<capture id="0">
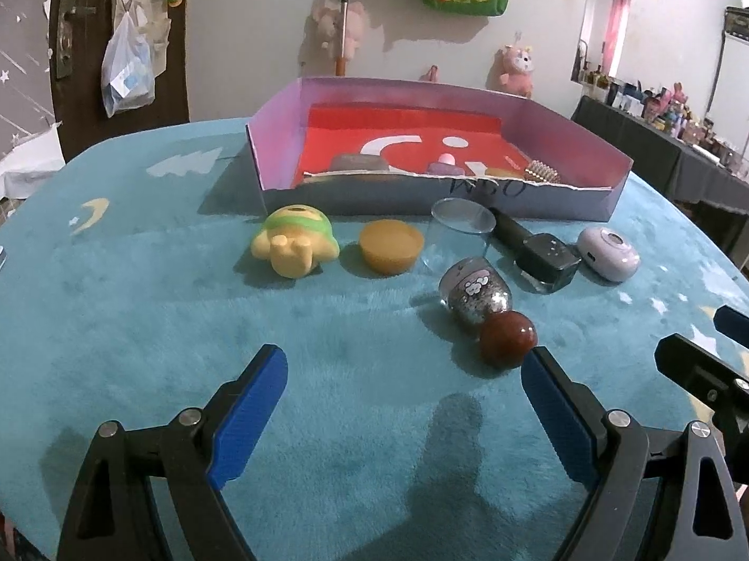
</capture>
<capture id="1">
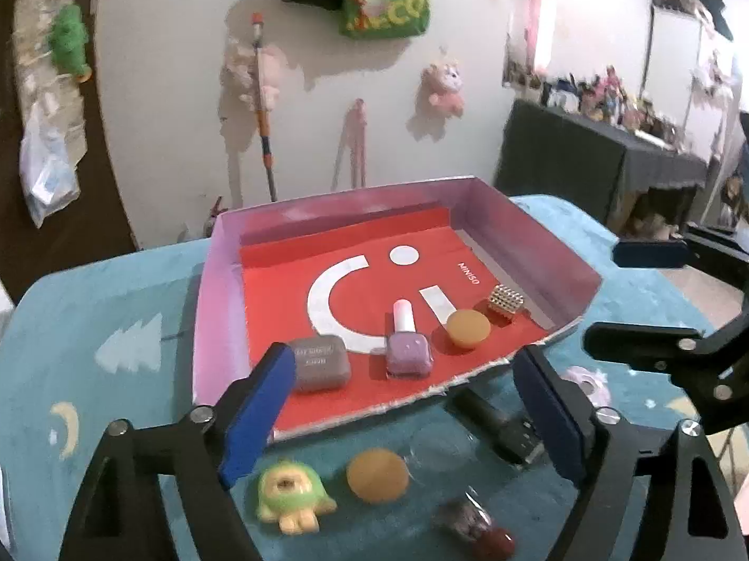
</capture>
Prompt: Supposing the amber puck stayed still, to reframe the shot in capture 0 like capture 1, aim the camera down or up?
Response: Up.

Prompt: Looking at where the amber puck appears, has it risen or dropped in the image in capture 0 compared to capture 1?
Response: Risen.

